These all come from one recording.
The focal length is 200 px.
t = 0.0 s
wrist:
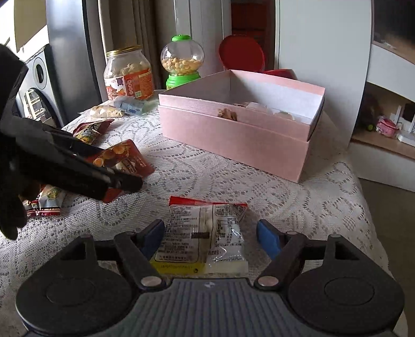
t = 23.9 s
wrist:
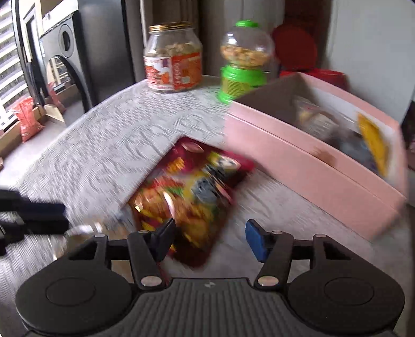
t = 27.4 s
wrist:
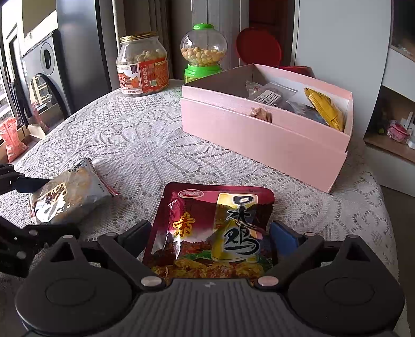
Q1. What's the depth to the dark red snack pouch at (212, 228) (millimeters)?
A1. Approx. 122 millimetres.

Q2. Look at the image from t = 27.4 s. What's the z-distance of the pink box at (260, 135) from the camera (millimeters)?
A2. Approx. 190 millimetres.

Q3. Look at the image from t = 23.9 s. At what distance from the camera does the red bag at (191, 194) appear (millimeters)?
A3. Approx. 167 millimetres.

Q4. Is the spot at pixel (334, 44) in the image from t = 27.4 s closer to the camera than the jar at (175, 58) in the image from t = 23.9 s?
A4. No.

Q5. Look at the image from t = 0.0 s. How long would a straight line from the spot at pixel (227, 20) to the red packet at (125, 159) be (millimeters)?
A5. Approx. 770 millimetres.

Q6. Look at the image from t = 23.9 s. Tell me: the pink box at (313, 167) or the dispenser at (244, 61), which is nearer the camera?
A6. The pink box.

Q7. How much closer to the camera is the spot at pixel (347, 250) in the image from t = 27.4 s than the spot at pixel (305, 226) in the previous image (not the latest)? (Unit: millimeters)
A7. 96 millimetres.

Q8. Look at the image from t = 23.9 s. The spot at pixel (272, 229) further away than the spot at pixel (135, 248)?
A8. Yes.

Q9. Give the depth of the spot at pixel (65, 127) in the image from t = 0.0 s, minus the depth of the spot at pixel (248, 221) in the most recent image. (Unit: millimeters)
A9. 232 millimetres.

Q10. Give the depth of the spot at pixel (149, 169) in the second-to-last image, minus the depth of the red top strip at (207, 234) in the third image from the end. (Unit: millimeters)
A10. 89 millimetres.

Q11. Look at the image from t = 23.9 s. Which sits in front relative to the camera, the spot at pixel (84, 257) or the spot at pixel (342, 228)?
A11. The spot at pixel (84, 257).

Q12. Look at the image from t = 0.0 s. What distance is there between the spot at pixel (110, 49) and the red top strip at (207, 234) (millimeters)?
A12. Approx. 693 millimetres.

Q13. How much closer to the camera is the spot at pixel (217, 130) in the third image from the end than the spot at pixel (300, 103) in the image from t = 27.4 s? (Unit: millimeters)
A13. 42 millimetres.

